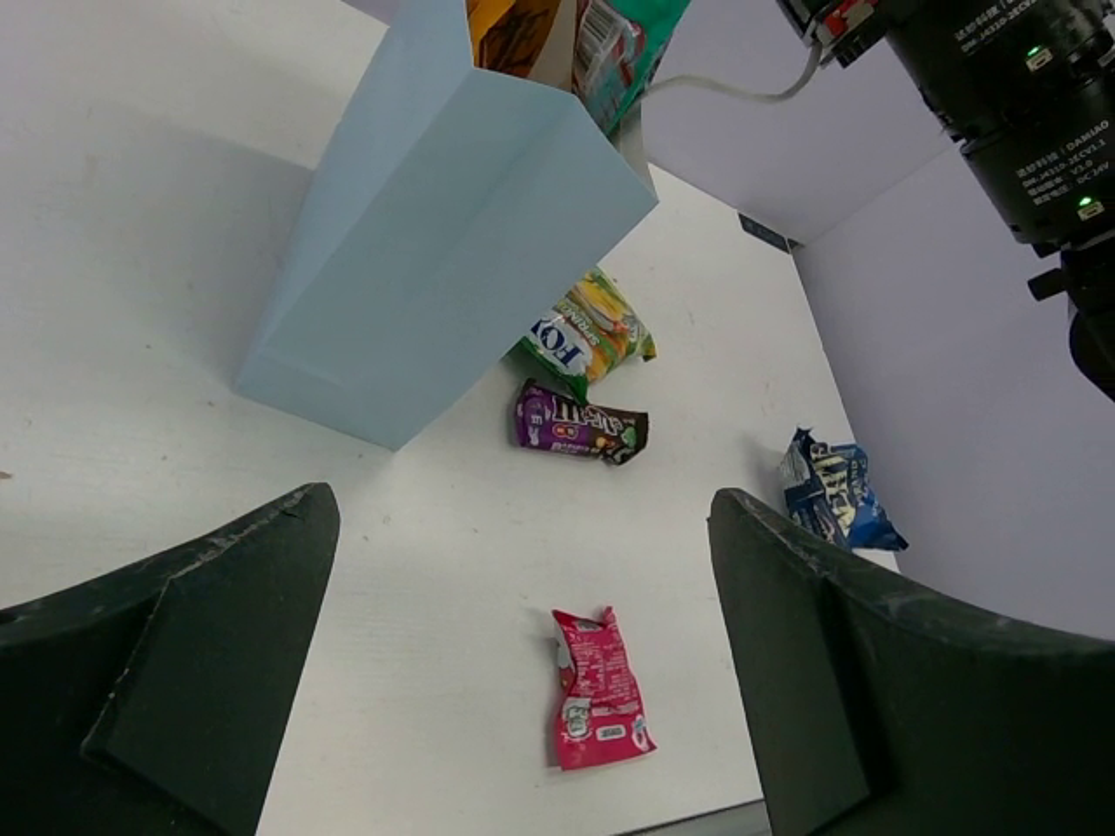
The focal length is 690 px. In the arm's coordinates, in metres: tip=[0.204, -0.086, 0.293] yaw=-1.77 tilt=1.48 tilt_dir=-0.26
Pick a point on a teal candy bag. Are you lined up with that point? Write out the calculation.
Teal candy bag: at (621, 33)
Spot straight below the gripper: (197, 700)
Gap right in the picture ≈ 0.032 m
Gap up in the picture ≈ 0.210 m
Picture right, in the arm's axes = (cos(yaw), sin(yaw)) = (cos(-1.77), sin(-1.77)) = (-0.198, -0.980)
Picture up, in the arm's axes = (-sin(yaw), cos(yaw)) = (0.980, -0.198)
Move = gap right · picture right + gap up · picture up = 0.032 · (-0.198, -0.980) + 0.210 · (0.980, -0.198) = (0.199, -0.073) m
Target = tip + move = (0.204, -0.086) + (0.199, -0.073) = (0.403, -0.159) m
Distance to move = √(0.199² + (-0.073)²) = 0.212 m
Lined up (within 0.02 m)? 0.212 ≥ 0.02, so no
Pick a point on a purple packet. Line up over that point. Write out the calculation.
Purple packet: at (551, 422)
Spot straight below the gripper: (197, 700)
Gap right in the picture ≈ 0.199 m
Gap up in the picture ≈ 0.230 m
Picture right, in the arm's axes = (cos(yaw), sin(yaw)) = (cos(-1.77), sin(-1.77)) = (-0.198, -0.980)
Picture up, in the arm's axes = (-sin(yaw), cos(yaw)) = (0.980, -0.198)
Move = gap right · picture right + gap up · picture up = 0.199 · (-0.198, -0.980) + 0.230 · (0.980, -0.198) = (0.186, -0.241) m
Target = tip + move = (0.204, -0.086) + (0.186, -0.241) = (0.390, -0.327) m
Distance to move = √(0.186² + (-0.241)²) = 0.304 m
Lined up to begin with (within 0.02 m)? 0.304 ≥ 0.02, so no
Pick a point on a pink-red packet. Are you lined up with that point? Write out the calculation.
Pink-red packet: at (601, 718)
Spot straight below the gripper: (197, 700)
Gap right in the picture ≈ 0.255 m
Gap up in the picture ≈ 0.018 m, ignoring height (the point only appears below the landing spot because of the viewpoint)
Picture right, in the arm's axes = (cos(yaw), sin(yaw)) = (cos(-1.77), sin(-1.77)) = (-0.198, -0.980)
Picture up, in the arm's axes = (-sin(yaw), cos(yaw)) = (0.980, -0.198)
Move = gap right · picture right + gap up · picture up = 0.255 · (-0.198, -0.980) + 0.018 · (0.980, -0.198) = (-0.033, -0.253) m
Target = tip + move = (0.204, -0.086) + (-0.033, -0.253) = (0.171, -0.339) m
Distance to move = √((-0.033)² + (-0.253)²) = 0.255 m
Lined up (within 0.02 m)? 0.255 ≥ 0.02, so no
